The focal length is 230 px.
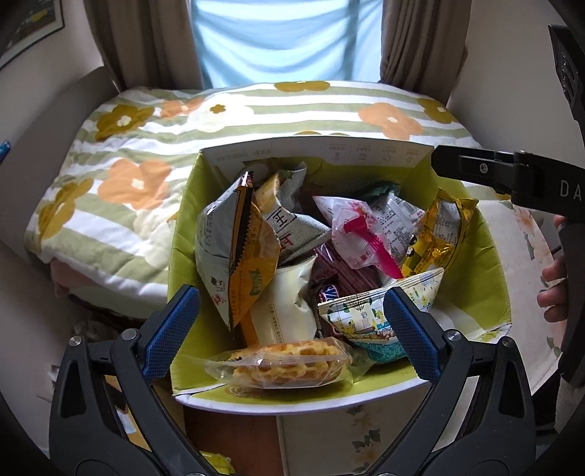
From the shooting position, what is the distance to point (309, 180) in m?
0.286

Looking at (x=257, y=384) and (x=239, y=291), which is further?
(x=239, y=291)

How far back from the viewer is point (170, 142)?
28.10 inches

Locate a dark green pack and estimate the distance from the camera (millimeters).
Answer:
(380,190), 270 millimeters

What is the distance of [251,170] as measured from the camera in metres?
0.267

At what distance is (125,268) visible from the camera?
424 millimetres

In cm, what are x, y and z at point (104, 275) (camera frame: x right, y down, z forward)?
(-45.1, 11.8, 39.4)

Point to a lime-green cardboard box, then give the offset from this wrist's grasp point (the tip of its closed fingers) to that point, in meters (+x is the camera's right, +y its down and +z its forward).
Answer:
(318, 154), offset (0.031, -0.120, 0.129)

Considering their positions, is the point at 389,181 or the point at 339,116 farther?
the point at 339,116

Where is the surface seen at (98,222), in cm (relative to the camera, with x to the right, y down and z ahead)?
(-50.9, -0.9, 43.1)

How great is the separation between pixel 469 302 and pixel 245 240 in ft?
0.834

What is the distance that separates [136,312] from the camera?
509 millimetres

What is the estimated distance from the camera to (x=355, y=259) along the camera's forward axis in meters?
0.195

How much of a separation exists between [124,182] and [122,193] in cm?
4.7

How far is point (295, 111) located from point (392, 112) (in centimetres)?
42.7

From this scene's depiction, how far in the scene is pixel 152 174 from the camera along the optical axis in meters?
0.602

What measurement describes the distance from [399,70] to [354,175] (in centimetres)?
118.6

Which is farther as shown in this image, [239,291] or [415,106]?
[415,106]

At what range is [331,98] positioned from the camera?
873mm
